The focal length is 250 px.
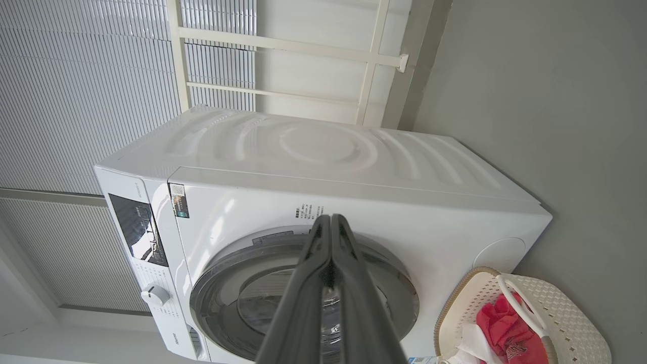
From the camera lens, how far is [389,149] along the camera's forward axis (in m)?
0.714

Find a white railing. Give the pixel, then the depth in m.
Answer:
[283, 45], 1.174 m

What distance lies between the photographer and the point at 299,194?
45.9 cm

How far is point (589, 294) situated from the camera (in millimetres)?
436

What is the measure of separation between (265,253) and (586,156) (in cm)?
65.3

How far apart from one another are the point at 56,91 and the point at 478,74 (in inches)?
77.96

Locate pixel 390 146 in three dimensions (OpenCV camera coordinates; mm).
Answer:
(203, -163, 742)

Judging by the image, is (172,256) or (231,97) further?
(231,97)

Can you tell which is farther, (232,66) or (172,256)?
(232,66)

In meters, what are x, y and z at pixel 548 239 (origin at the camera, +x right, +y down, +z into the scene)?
(0.500, 0.087, 0.532)

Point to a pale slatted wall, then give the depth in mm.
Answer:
(76, 76), 1235 mm

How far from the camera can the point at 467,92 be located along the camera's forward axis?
0.880 metres

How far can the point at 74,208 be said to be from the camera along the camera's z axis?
63.23 inches

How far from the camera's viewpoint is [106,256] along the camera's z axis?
1.812 meters

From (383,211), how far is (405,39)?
1.230 meters

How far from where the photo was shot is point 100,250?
5.859 feet

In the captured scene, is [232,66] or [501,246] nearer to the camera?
[501,246]

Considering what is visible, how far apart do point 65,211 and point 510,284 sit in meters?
2.385

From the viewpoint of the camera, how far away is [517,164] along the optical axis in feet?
2.078
